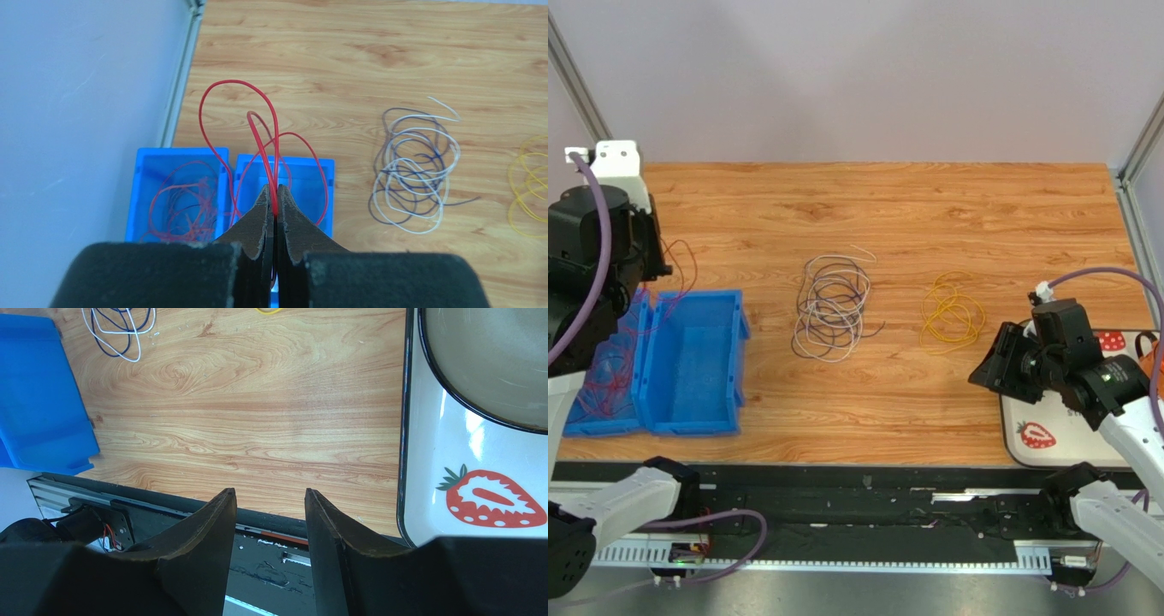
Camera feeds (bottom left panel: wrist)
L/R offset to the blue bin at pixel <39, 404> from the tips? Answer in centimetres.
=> Left 32.6 centimetres.
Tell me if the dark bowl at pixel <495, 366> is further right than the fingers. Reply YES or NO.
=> YES.
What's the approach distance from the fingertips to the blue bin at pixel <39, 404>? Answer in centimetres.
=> Roughly 22.3 centimetres.
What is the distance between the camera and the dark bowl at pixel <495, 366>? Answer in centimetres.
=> Roughly 15.6 centimetres.
